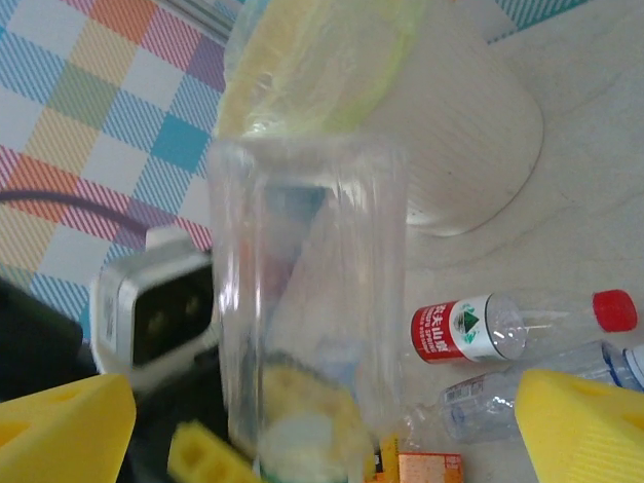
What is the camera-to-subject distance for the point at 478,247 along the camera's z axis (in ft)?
1.578

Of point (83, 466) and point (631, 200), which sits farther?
point (631, 200)

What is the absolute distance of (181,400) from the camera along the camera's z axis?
173mm

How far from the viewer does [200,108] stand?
2.572ft

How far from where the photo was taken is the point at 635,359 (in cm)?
28.4

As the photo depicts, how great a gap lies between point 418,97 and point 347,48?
8.7cm

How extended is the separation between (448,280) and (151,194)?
1.796 feet

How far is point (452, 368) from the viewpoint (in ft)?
1.470

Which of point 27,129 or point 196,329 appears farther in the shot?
point 27,129

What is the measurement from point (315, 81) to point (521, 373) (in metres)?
0.295

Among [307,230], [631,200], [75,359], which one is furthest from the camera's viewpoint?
[631,200]

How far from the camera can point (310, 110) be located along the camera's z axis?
0.319 meters

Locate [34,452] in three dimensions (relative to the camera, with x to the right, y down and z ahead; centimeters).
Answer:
(-4.5, 3.3, 6.2)

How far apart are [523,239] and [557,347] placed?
0.398 feet

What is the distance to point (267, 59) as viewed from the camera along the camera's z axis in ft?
1.725

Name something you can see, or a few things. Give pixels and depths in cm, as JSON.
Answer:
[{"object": "bin", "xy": [327, 54], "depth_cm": 29.6}]

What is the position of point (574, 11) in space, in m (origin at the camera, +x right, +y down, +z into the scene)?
(0.308, -0.280, 0.491)

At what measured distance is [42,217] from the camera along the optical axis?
65.5 cm
